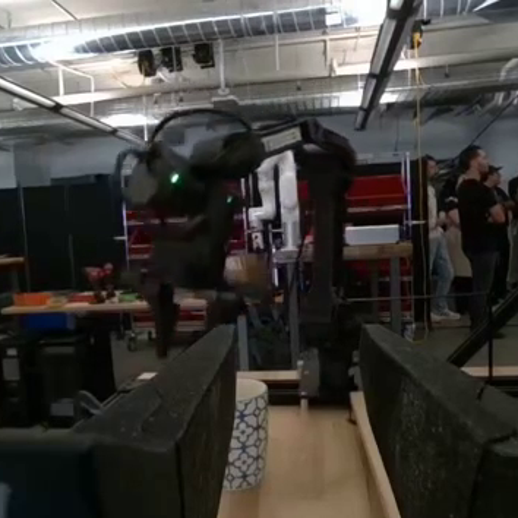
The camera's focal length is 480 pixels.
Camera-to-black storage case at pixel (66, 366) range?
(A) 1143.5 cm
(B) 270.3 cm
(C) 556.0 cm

B

